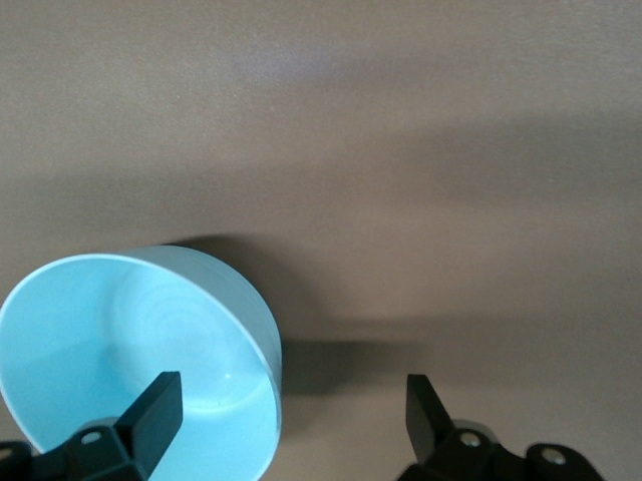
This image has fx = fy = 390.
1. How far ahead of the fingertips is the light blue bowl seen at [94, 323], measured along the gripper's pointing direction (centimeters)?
2.5 centimeters more.
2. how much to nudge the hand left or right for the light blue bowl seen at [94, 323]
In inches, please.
Looks like 3.9 inches left.
